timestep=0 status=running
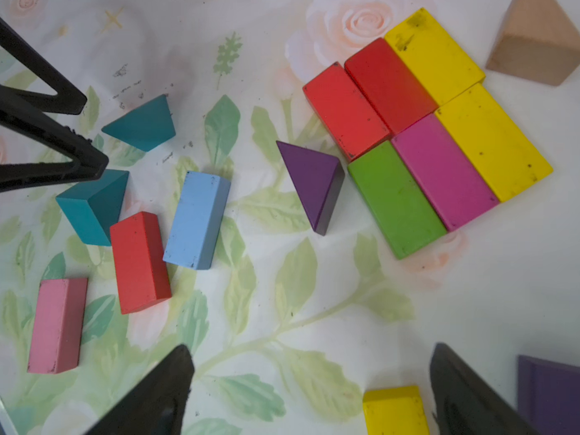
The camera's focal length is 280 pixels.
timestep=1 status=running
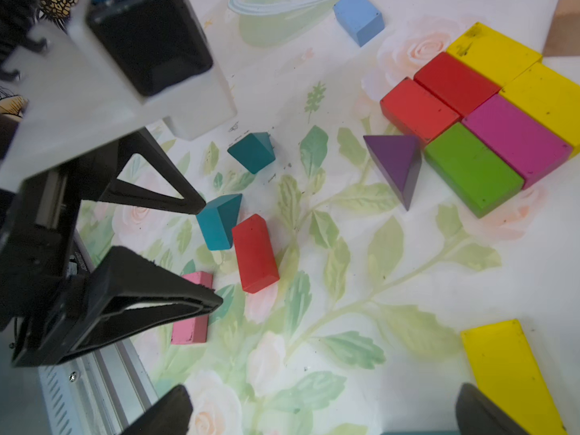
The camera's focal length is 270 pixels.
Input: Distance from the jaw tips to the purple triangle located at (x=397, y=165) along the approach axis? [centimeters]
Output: 12.5 cm
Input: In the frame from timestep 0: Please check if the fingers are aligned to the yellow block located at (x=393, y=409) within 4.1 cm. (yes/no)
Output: no
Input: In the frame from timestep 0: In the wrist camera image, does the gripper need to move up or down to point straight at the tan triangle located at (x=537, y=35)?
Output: up
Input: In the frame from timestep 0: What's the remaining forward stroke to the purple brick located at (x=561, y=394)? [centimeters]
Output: 1.4 cm
